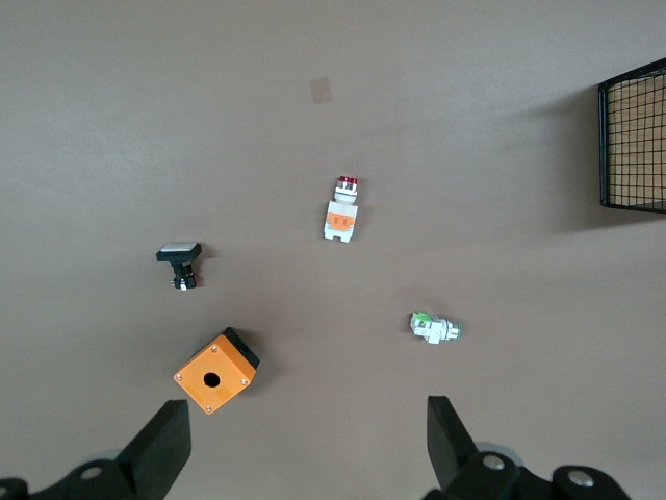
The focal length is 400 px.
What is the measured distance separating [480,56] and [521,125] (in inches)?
3.97

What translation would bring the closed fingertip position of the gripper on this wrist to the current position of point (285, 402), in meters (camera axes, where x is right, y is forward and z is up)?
(-0.065, 0.433, -0.157)

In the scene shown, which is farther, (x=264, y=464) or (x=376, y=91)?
(x=264, y=464)

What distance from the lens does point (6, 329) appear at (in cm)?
58.3

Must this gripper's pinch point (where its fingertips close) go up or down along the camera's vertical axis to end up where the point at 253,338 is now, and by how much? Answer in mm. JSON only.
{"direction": "down", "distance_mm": 57}

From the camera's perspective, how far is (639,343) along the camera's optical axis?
566mm

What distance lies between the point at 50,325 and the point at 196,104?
383mm

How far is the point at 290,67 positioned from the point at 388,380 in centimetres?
44.7

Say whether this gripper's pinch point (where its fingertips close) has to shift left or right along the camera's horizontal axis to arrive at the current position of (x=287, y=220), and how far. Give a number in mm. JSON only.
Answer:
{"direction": "left", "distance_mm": 55}

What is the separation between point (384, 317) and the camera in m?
0.568

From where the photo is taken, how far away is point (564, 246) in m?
0.542

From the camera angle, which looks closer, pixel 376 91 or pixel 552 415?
pixel 376 91

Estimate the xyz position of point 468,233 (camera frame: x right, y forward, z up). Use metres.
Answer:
(0.178, 0.542, 0.028)

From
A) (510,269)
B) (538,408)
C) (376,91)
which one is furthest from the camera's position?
(538,408)

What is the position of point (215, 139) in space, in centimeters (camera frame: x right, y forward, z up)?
(-15.7, 52.5, 15.1)

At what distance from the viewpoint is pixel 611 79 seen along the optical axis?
0.485 m

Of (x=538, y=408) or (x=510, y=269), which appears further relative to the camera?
(x=538, y=408)

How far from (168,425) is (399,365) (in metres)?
0.485

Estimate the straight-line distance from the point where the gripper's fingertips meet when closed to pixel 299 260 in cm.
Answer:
39.6

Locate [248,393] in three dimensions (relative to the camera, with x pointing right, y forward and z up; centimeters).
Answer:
(-13.0, 59.5, -20.5)

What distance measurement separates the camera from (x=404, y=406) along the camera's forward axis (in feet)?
1.948

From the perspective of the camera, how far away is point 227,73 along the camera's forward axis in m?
0.509

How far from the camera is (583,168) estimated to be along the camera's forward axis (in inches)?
20.55

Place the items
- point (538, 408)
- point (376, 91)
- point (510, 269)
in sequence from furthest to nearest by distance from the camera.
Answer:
1. point (538, 408)
2. point (510, 269)
3. point (376, 91)

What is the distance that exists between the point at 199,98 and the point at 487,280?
0.453 m

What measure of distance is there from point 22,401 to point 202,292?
33.5 centimetres

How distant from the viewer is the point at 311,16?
49.4 cm
